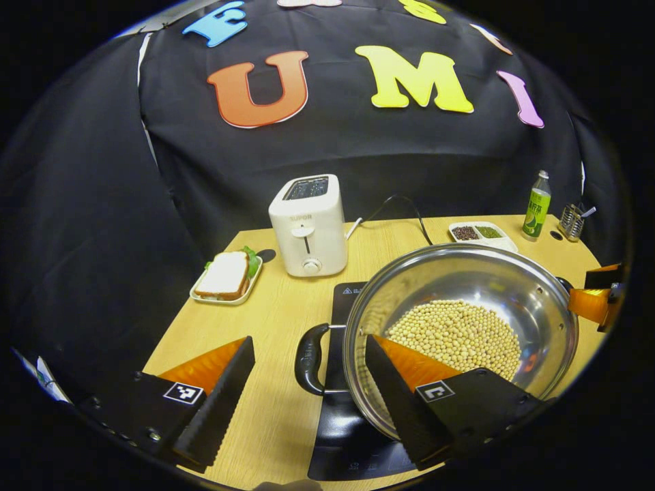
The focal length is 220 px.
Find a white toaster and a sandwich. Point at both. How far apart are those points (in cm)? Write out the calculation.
White toaster: at (308, 225), depth ≈ 33.7 cm
Sandwich: at (226, 276), depth ≈ 37.6 cm
Offset in the image plane ≈ 18.1 cm
Depth offset = 37.6 − 33.7 = 3.9 cm
Distance = √(offset in the image plane² + depth offset²) = √(18.1² + 3.9²) = 18.5 cm
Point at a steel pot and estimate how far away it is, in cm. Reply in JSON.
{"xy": [479, 286], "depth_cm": 21.1}
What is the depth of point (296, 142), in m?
0.516
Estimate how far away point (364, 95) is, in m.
0.419
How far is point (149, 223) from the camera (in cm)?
51.7
